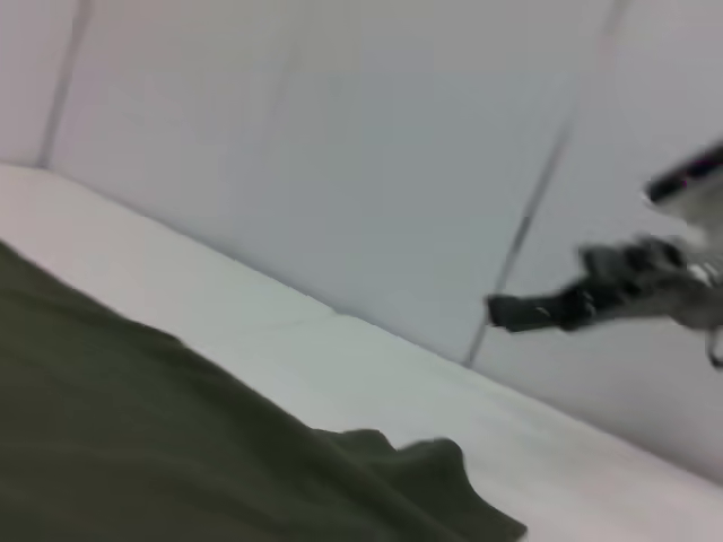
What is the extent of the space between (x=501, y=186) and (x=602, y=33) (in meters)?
0.199

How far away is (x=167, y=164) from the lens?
3.459 ft

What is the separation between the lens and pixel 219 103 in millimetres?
1008

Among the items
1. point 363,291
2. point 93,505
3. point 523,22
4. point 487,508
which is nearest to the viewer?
point 93,505

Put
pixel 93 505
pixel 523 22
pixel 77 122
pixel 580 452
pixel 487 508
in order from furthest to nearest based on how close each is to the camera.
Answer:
pixel 77 122 > pixel 523 22 > pixel 580 452 > pixel 487 508 > pixel 93 505

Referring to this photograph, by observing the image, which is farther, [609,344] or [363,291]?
[363,291]

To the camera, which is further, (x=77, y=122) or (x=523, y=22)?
(x=77, y=122)

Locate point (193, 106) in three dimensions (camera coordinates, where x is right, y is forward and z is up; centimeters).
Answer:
(-23.8, 102.8, 25.2)

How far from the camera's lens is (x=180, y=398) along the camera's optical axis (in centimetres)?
51.9

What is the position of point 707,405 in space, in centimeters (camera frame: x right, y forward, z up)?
(38.5, 75.7, -14.2)

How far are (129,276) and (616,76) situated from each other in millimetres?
581

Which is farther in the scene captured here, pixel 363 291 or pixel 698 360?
pixel 363 291

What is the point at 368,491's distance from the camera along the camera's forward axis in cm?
46.9

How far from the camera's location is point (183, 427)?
47.6 centimetres

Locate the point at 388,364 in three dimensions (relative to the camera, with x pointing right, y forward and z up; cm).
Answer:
(3.9, 77.4, -10.0)

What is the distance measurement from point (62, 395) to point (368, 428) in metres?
0.245

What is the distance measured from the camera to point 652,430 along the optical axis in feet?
2.571

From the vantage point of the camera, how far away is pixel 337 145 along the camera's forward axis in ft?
3.047

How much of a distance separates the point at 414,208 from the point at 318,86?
0.219 meters

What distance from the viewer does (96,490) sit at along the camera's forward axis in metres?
0.384

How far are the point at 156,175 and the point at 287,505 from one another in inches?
29.65

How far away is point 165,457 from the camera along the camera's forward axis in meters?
0.435

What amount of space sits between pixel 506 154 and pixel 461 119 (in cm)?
7.3
